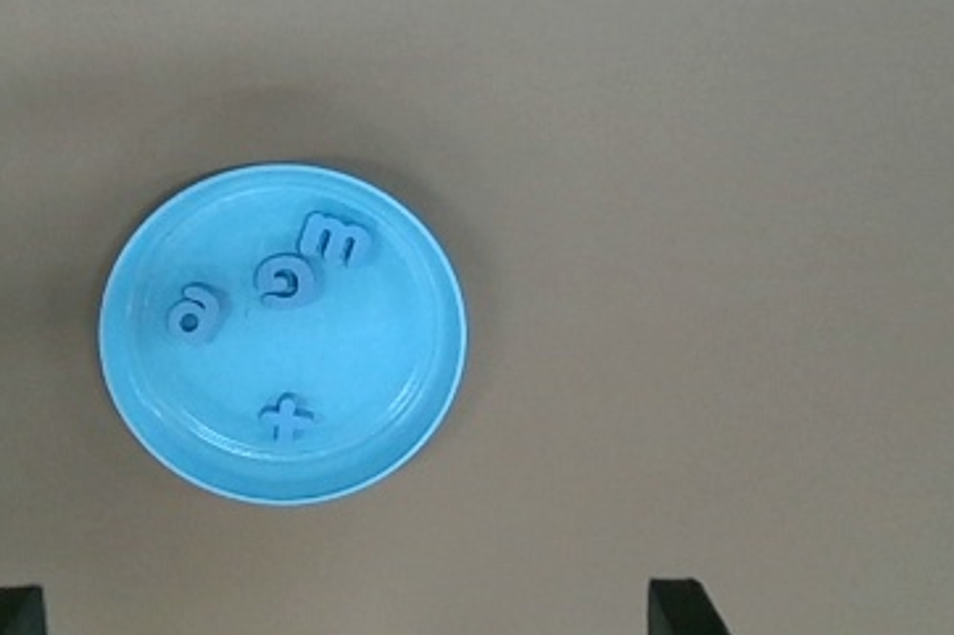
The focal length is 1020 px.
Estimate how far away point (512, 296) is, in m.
0.58
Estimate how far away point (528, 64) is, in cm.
54.9
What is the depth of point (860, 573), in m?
0.65
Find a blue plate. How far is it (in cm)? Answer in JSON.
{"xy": [283, 322], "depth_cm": 57.2}
